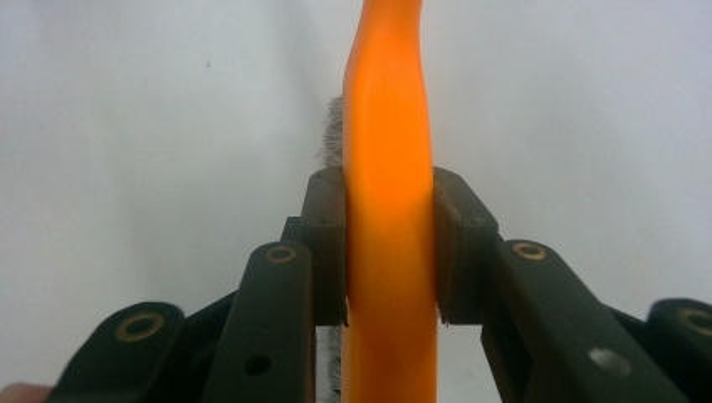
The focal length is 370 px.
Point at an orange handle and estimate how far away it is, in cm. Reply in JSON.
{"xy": [388, 348], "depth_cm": 8.6}
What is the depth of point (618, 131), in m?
0.19
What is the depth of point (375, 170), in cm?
8.3
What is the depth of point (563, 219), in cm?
17.7
